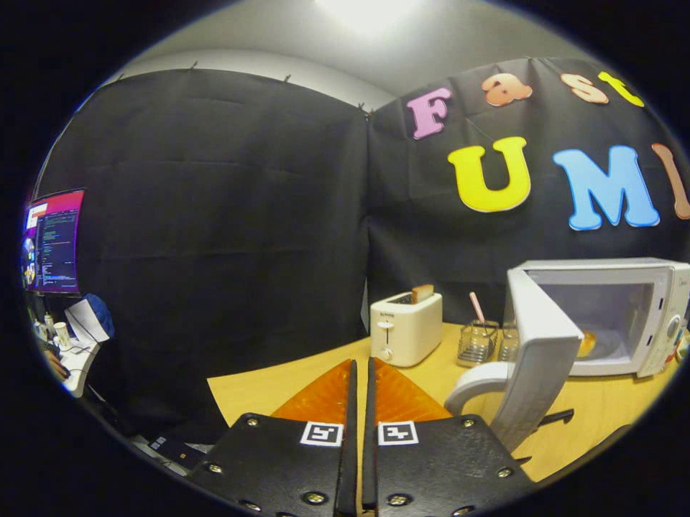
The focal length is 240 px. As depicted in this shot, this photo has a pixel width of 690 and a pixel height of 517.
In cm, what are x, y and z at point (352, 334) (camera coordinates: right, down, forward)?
(2.9, 39.1, 100.2)

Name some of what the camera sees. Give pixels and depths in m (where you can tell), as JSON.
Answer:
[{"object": "white microwave", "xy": [648, 317]}, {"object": "white toaster", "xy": [406, 329], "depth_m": 0.441}, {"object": "curved white handle", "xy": [475, 384]}, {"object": "wooden table", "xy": [590, 424]}, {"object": "monitor", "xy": [53, 241]}, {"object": "wire holder", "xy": [479, 341]}]

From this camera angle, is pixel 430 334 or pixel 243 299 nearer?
pixel 430 334

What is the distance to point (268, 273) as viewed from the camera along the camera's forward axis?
2.688ft

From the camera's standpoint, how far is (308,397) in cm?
9.3

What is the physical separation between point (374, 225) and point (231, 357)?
853mm

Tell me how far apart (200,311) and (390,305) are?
630mm

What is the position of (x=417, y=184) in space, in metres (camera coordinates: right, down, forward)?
(0.283, -0.343, 0.862)

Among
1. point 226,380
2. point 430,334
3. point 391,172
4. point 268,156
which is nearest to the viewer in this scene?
point 226,380

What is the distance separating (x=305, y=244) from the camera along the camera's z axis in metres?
0.902

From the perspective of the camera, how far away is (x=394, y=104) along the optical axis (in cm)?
98.2

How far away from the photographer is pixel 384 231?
38.97 inches

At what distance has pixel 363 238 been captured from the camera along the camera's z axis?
104.3 cm

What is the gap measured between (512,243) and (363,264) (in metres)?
0.627

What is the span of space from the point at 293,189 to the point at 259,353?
0.732m

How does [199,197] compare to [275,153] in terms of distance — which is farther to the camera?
[275,153]

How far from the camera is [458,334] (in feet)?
2.047

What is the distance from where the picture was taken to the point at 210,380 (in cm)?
35.1
